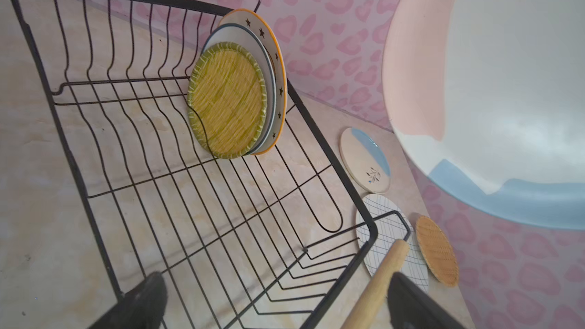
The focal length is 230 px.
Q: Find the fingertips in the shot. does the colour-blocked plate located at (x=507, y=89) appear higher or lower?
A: Higher.
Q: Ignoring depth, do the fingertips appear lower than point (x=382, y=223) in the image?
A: Yes.
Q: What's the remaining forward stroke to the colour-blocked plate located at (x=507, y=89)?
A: Approximately 13.1 cm.
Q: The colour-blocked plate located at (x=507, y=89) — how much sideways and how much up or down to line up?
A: 19.8 cm to the right; 4.6 cm up.
